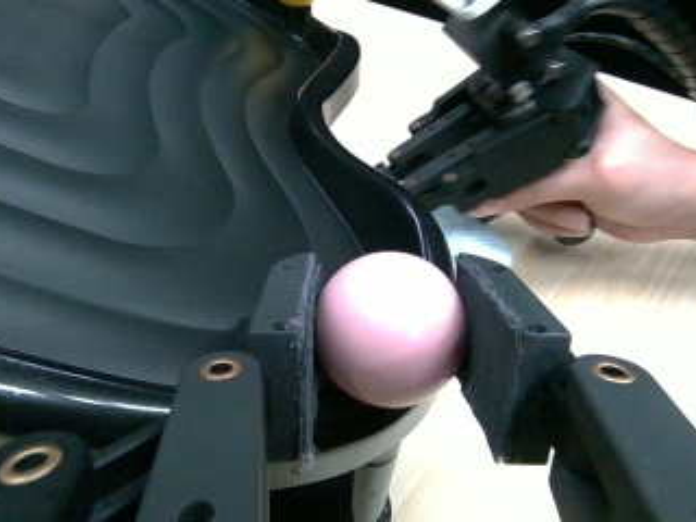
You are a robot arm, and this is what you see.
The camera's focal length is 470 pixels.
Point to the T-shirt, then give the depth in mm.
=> no T-shirt in view
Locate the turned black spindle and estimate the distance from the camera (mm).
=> not in frame
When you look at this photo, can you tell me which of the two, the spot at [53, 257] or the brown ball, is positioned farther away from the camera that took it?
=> not in this picture
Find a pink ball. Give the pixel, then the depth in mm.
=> [390, 327], 85 mm
